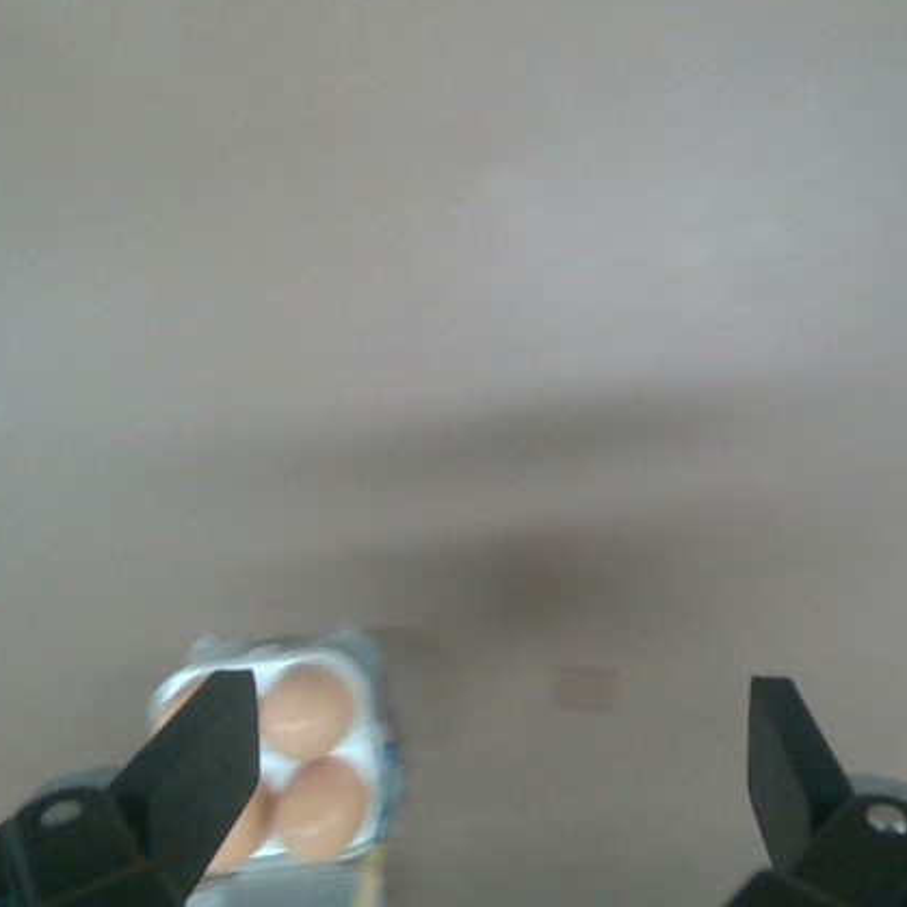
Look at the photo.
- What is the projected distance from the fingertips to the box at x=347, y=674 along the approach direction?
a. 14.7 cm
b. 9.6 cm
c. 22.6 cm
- c
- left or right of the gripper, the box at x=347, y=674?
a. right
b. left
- b
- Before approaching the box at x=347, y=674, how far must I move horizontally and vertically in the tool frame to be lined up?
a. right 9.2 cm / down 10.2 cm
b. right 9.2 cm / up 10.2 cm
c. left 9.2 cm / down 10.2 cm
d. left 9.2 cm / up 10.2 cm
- c
